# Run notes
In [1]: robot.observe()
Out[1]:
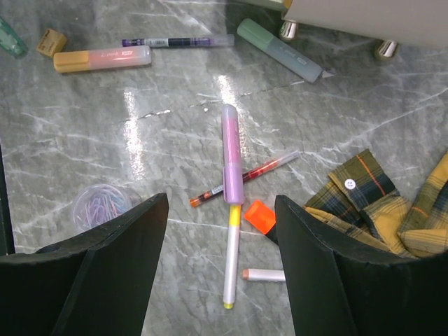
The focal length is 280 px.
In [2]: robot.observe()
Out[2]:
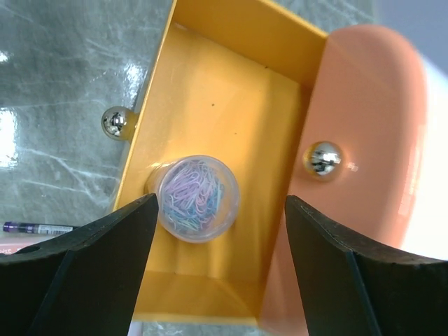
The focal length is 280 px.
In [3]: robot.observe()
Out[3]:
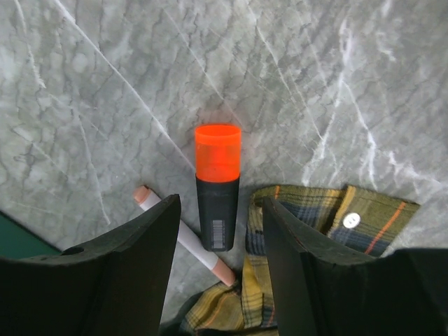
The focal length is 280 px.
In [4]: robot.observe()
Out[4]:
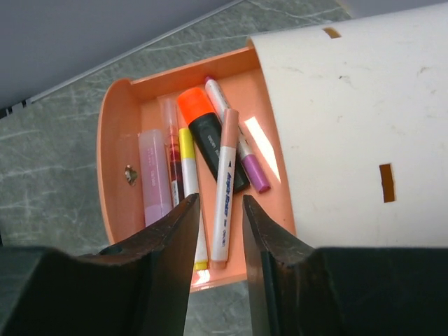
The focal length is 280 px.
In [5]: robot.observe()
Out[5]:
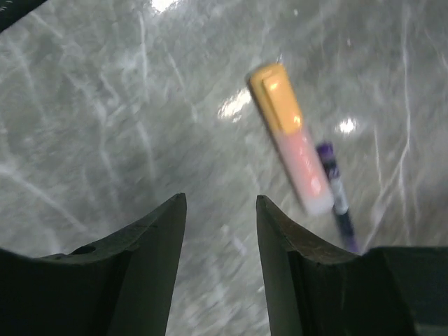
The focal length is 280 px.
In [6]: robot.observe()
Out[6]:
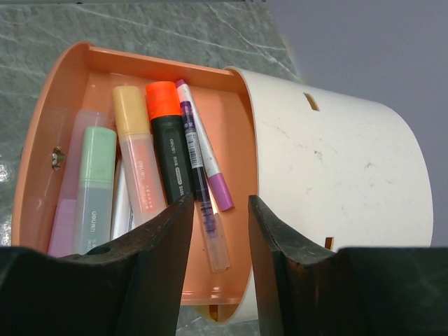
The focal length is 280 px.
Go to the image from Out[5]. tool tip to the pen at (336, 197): 11.6 centimeters
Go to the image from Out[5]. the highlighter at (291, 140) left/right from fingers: right by 4.8 centimeters
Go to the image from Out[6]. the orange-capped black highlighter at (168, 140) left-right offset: left by 4.5 centimeters
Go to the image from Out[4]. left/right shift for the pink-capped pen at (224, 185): right by 0.1 centimeters
